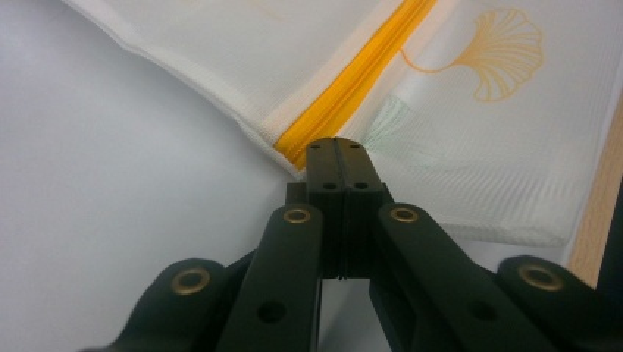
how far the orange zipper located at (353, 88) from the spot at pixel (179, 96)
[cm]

Around 7.1 cm, point to point.

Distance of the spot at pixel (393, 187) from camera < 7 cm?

no

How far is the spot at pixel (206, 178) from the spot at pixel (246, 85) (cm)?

I'd say 4.2 cm.

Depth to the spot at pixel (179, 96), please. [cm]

Maybe 13.1 cm.

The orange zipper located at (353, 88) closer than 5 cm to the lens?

no

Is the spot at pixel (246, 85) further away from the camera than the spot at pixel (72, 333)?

yes

